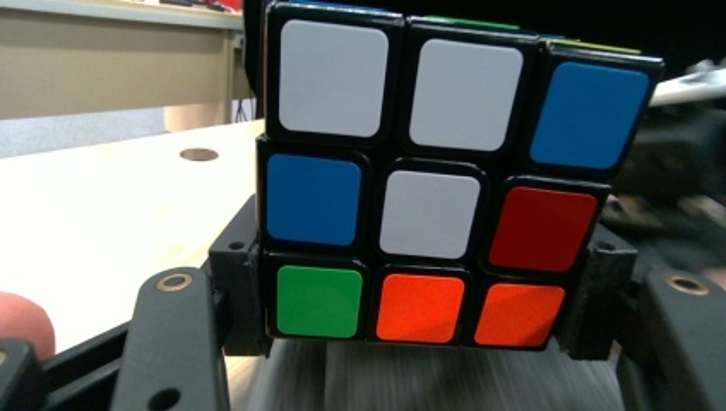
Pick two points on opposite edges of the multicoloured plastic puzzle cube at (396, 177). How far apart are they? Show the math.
True span: about 6.8 cm
Edge pixels: (259, 167), (607, 194)
Span in the image = sqrt((607 - 259)^2 + (194 - 167)^2) = 349 px
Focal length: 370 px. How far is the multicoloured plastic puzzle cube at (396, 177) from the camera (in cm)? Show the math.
Depth = focal length * true span / span in the image = 370 * 6.8 / 349 = 7.2 cm
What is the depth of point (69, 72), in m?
1.276
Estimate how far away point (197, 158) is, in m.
0.477
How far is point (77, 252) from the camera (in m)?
0.287
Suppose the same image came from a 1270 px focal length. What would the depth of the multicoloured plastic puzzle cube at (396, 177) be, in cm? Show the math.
Depth = focal length * true span / span in the image = 1270 * 6.8 / 349 = 24.7 cm
